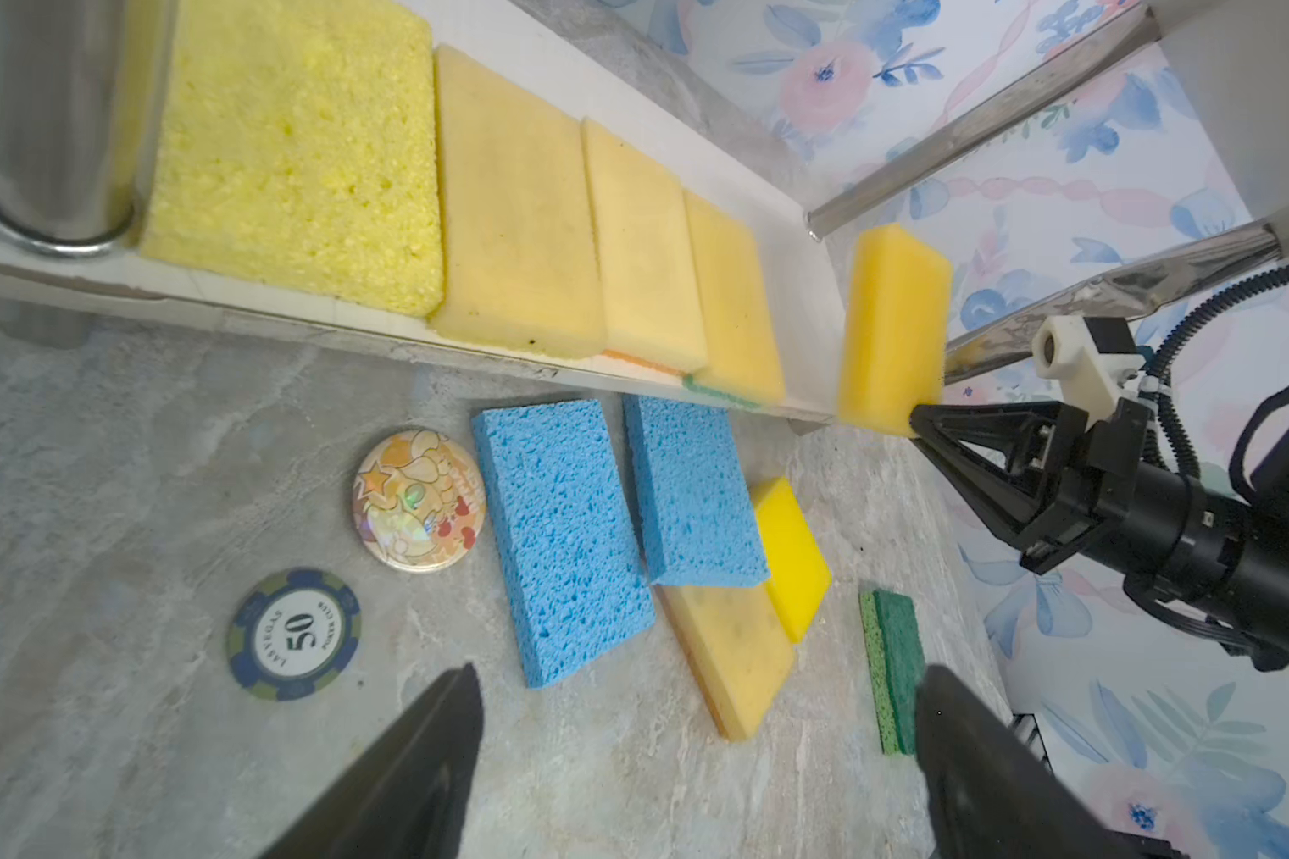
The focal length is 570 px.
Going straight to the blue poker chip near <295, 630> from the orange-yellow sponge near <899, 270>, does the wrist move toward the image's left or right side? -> left
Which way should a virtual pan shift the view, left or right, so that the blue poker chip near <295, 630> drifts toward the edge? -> right
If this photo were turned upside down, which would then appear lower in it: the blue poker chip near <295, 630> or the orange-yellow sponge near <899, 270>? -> the orange-yellow sponge
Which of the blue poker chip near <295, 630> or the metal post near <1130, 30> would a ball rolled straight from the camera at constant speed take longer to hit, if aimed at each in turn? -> the metal post
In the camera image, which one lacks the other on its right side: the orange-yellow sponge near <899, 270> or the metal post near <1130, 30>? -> the metal post
